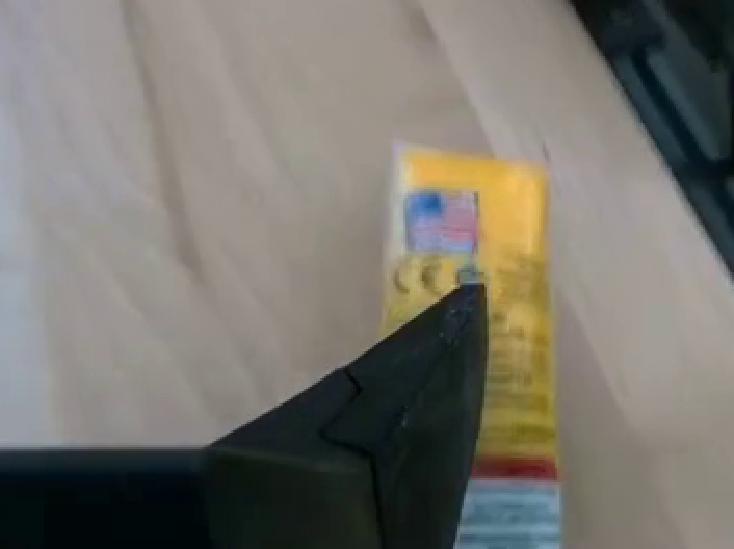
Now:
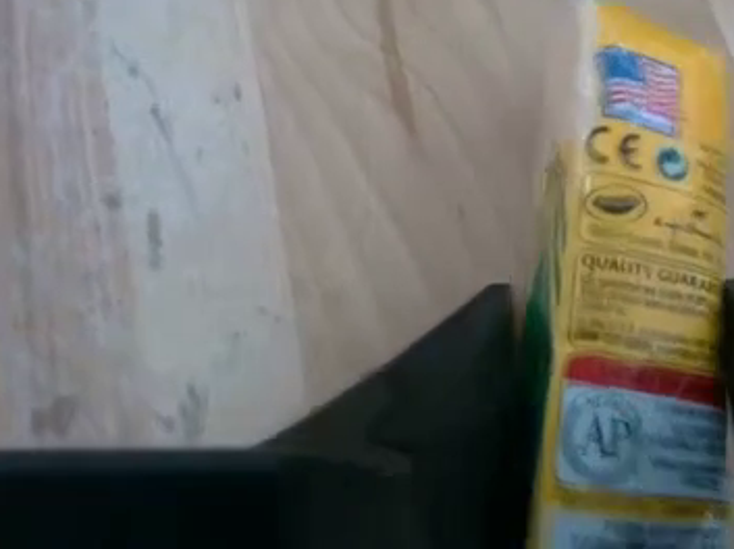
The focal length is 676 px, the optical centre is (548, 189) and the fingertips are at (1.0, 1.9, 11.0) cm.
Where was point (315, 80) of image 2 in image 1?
[93, 240]
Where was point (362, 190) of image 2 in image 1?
[146, 341]
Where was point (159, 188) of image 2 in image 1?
out of view
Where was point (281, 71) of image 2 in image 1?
[57, 235]
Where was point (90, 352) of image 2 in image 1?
out of view
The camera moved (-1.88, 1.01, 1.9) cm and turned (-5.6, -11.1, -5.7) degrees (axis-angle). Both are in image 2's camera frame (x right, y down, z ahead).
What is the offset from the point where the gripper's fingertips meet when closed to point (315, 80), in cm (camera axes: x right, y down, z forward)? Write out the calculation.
Match in image 1: (93, 240)
Lens distortion: small
Corrected for the turn = (93, 240) rotated by (5.6, 11.1, 5.7) degrees = (264, 137)
Parallax in y = 137 - 80 = 57 px
Pixels from centre = 137 - 189 = -52 px
Depth = (focal length × move down - pixels from centre × move ahead) / parallax = (676 × 1.01 - (-52) × 1.9) / 57 = (682.76 - (-98.8)) / 57 = 781.56 / 57 = 13.7 cm
Right of the camera = (x - centre x) × depth / focal length = (315 - 548) × 13.7 / 676 = -4.7 cm
Down from the camera = (y - centre y) × depth / focal length = (80 - 189) × 13.7 / 676 = -2.2 cm
Offset = (right, down, depth) - fingertips = (-4.7, -2.2, 13.7) - (1.0, 1.9, 11.0) = (-5.7, -4.1, 2.7) cm
Is that point where the fingertips would close? no
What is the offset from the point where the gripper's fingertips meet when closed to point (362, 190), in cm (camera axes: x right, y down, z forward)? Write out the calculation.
Match in image 1: (146, 341)
Lens distortion: too large to triangulate
Depth by eye ≈ 12.6 cm
Right of the camera = (x - centre x) × depth / focal length = (362 - 548) × 12.6 / 676 = -3.5 cm
Down from the camera = (y - centre y) × depth / focal length = (190 - 189) × 12.6 / 676 = 0.0 cm
Offset = (right, down, depth) - fingertips = (-3.5, 0.0, 12.6) - (1.0, 1.9, 11.0) = (-4.5, -1.9, 1.6) cm
Is that point where the fingertips would close? no
